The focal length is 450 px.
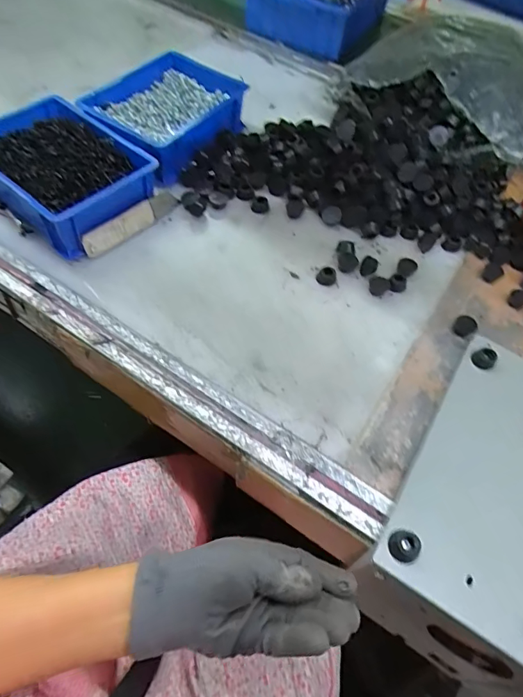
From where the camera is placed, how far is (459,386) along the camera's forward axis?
456 mm

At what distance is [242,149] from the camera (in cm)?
62.6

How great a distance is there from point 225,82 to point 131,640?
685 mm

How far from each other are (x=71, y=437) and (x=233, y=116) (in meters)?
1.033

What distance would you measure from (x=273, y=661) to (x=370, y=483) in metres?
0.187

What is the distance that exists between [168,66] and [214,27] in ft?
0.931

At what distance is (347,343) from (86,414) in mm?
1011

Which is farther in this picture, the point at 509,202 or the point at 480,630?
the point at 509,202

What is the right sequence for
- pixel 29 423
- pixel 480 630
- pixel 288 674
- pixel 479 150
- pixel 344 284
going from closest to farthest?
1. pixel 480 630
2. pixel 288 674
3. pixel 344 284
4. pixel 479 150
5. pixel 29 423

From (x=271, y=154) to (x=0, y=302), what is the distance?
1.307 feet

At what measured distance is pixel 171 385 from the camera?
1.430 ft

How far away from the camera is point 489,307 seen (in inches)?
21.09

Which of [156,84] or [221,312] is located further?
[156,84]

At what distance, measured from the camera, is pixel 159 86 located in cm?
65.7

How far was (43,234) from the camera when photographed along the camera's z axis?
0.517m

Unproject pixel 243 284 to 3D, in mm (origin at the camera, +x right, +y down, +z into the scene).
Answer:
(-20, -74, 513)

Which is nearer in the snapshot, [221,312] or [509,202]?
[221,312]

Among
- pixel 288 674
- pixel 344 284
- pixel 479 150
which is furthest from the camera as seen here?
pixel 479 150

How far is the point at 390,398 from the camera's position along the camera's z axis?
17.79 inches

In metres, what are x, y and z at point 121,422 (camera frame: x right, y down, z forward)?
(-0.403, 0.213, 1.297)

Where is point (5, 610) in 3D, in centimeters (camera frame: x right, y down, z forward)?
(-17.0, 17.4, 29.9)

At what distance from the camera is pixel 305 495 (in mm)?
396

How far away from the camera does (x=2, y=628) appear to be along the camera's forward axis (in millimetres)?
292
